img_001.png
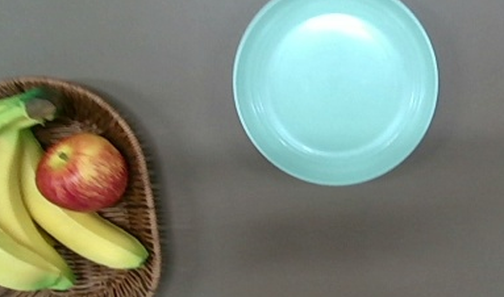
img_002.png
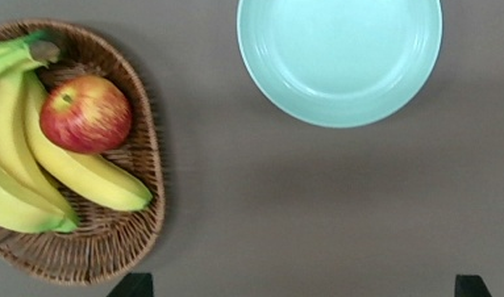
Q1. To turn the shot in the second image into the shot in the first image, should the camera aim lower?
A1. no

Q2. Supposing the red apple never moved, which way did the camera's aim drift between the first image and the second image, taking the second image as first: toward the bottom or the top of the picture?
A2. the top

